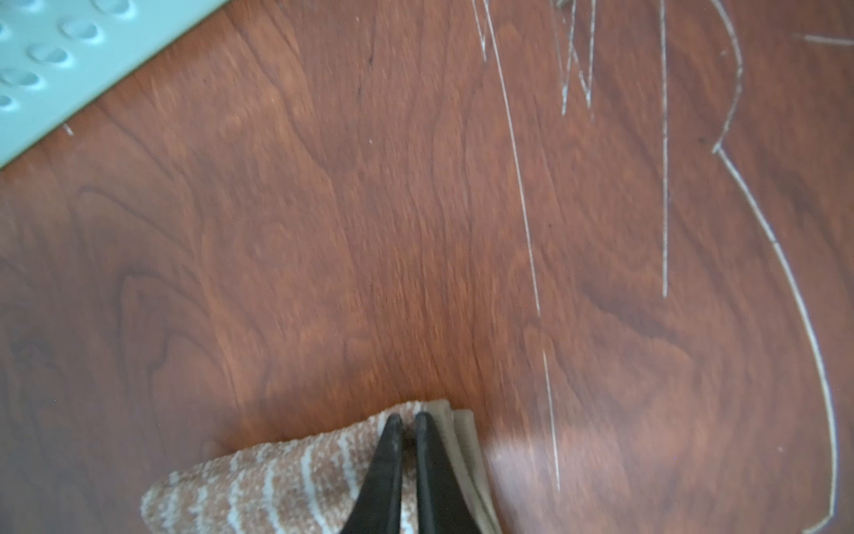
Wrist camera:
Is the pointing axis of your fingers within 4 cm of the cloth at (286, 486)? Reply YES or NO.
NO
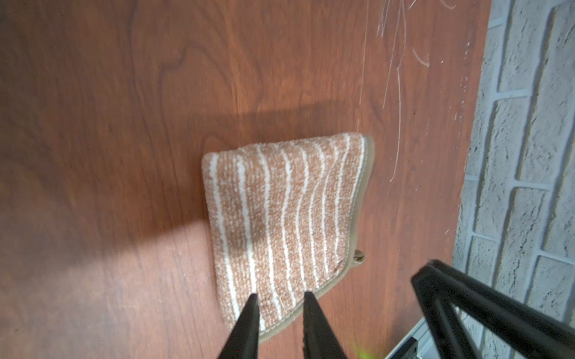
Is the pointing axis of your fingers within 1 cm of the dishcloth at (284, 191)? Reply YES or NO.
NO
